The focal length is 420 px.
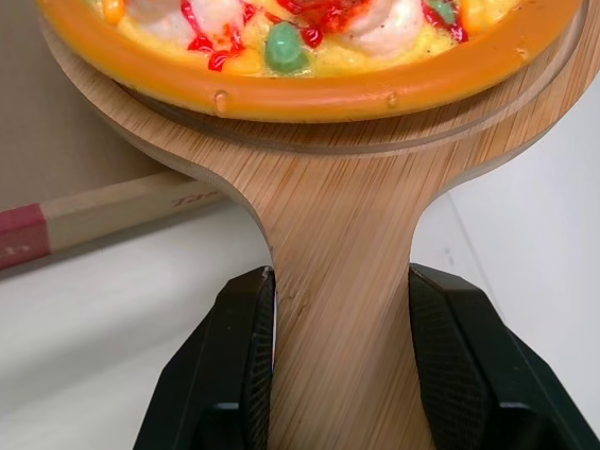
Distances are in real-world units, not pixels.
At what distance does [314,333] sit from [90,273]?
121 millimetres

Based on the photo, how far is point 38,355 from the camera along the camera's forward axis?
0.512 feet

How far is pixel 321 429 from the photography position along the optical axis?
0.083 m

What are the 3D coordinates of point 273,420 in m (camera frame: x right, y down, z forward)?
(-0.005, 0.040, 0.083)

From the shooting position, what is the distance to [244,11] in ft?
0.357

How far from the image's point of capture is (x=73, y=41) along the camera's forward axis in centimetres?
10.9

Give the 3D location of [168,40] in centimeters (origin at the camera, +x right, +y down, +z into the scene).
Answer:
(-3.5, -4.8, 11.0)

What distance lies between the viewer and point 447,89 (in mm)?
101

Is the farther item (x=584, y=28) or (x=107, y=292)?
(x=107, y=292)

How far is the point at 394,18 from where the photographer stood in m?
0.106

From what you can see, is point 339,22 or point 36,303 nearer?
point 339,22

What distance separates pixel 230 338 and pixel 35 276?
13.3 centimetres

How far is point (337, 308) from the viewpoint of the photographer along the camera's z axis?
9.4 centimetres

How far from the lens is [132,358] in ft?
0.559

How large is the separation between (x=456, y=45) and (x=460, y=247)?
202mm

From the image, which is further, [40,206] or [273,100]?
[40,206]

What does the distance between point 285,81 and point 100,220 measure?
8.2cm
